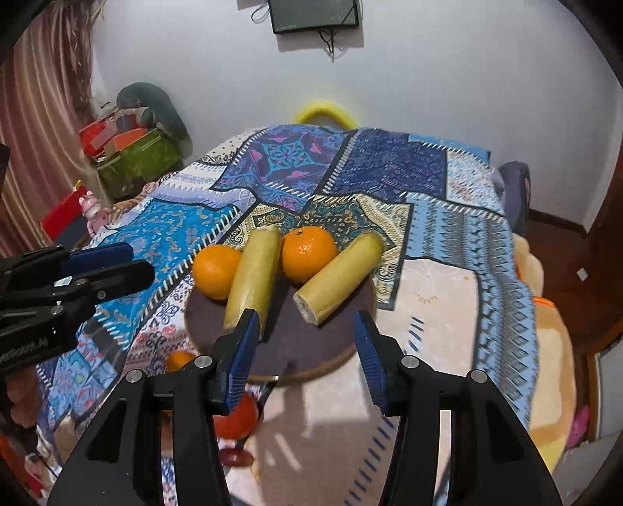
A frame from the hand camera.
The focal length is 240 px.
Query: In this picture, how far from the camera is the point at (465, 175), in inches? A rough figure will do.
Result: Approx. 13 inches
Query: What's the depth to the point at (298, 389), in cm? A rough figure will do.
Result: Approx. 18 centimetres
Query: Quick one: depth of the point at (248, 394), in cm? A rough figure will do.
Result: Approx. 17 centimetres
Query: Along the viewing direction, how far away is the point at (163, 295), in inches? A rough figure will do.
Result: Approx. 10 inches
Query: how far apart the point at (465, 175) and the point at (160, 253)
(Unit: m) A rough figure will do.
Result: Approx. 0.51 metres
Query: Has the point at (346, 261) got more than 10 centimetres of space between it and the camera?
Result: Yes
